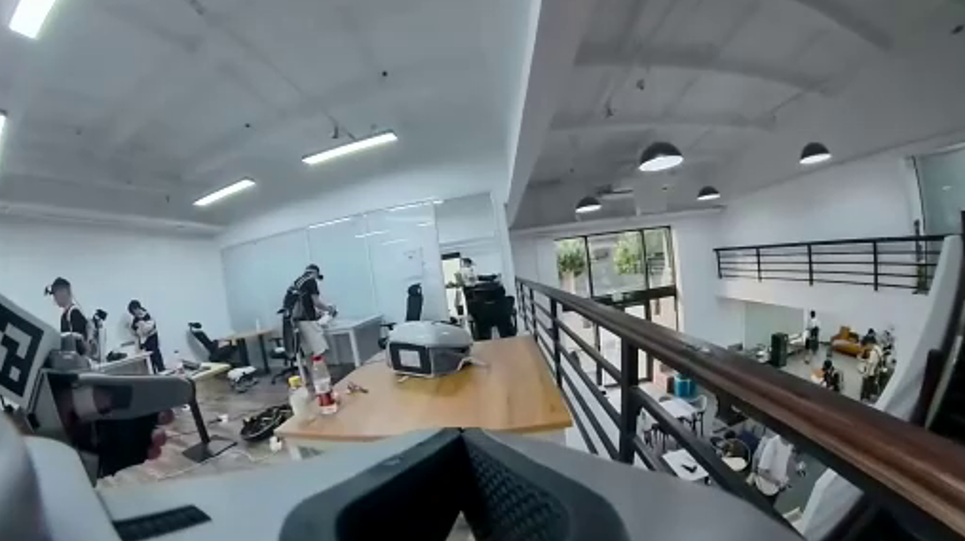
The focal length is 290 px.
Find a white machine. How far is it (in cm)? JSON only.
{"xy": [424, 350], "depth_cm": 124.5}
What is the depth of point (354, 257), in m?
4.423
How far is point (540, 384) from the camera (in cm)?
101.3
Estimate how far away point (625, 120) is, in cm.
397.4
